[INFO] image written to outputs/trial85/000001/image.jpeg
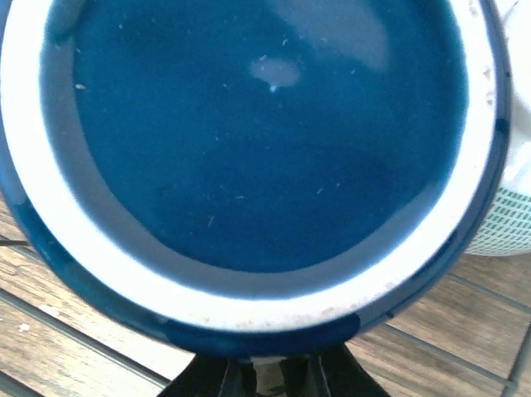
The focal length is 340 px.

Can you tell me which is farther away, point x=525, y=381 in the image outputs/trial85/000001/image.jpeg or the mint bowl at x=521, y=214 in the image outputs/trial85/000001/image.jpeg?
point x=525, y=381 in the image outputs/trial85/000001/image.jpeg
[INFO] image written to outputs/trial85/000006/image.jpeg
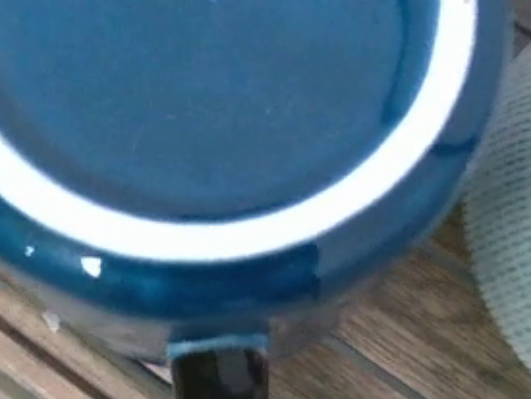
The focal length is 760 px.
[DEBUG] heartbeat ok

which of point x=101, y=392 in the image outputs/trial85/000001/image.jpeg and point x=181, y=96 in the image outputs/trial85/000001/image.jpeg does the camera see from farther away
point x=101, y=392 in the image outputs/trial85/000001/image.jpeg
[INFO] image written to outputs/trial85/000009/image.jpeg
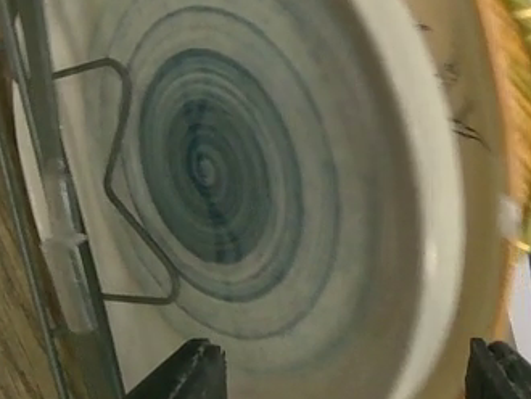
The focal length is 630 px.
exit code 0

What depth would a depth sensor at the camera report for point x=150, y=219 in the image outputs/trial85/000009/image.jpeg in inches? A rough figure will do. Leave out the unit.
9
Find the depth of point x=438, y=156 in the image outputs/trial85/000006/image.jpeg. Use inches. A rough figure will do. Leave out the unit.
4
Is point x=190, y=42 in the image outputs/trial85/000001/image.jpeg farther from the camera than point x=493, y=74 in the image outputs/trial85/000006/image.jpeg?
no
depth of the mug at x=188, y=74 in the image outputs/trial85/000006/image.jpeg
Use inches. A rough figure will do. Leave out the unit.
4
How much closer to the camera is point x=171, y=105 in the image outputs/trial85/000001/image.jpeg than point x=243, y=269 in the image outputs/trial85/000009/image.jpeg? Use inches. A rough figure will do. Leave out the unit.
5
